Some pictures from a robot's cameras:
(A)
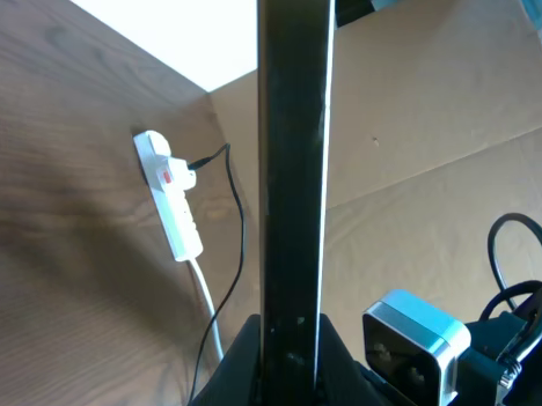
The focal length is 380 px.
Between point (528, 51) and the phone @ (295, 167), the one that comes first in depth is the phone @ (295, 167).
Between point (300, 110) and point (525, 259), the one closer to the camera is point (300, 110).
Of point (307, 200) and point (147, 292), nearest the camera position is point (307, 200).
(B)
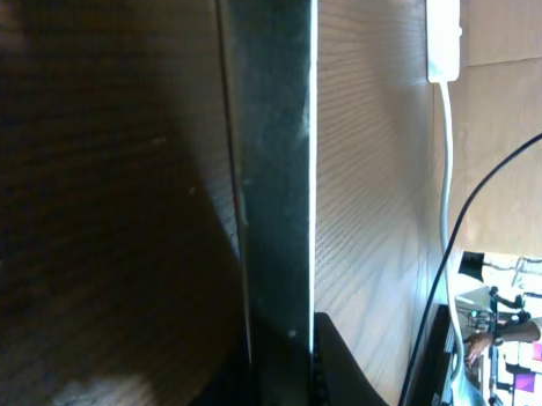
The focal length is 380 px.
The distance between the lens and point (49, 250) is 3.0 inches.
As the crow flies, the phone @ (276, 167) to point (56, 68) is 2.0 inches.
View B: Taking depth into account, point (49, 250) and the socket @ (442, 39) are 16.2 inches apart.
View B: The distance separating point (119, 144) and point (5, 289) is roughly 1.4 inches.
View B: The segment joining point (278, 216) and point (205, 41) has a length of 2.9 inches.
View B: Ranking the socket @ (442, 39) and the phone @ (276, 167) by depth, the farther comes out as the socket.
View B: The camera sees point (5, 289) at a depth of 2.7 inches.
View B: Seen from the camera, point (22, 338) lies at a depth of 2.9 inches.
